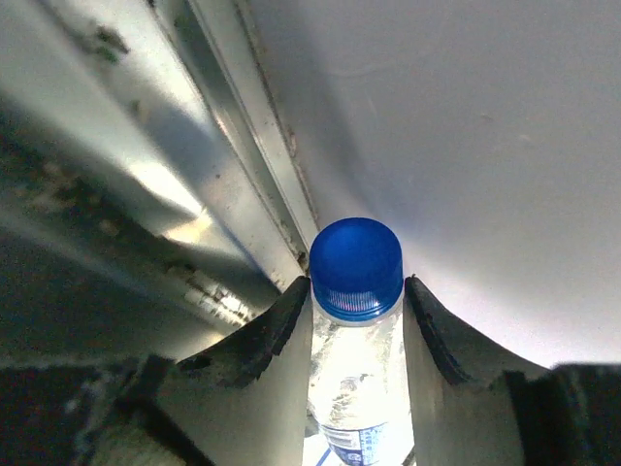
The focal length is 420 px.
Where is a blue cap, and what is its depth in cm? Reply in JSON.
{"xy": [357, 279], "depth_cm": 12.4}
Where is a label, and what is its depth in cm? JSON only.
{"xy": [354, 444], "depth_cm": 18.6}
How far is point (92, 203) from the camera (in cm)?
6.9
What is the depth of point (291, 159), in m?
0.150
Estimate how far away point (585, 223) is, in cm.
8.1
